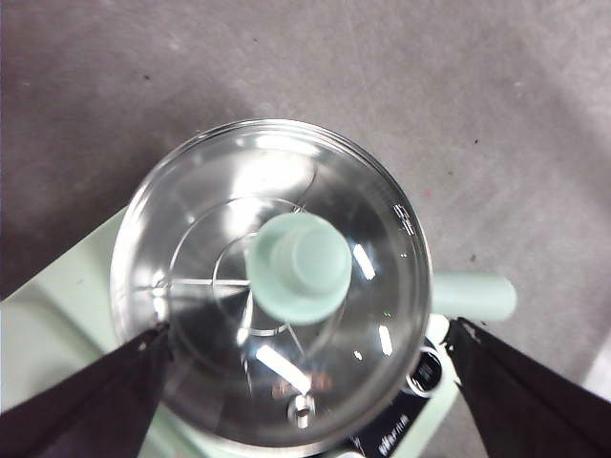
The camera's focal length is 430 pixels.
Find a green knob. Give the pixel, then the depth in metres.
298,266, 0.168 m
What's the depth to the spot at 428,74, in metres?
0.453
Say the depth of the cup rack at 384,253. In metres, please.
not in frame
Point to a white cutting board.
not in view
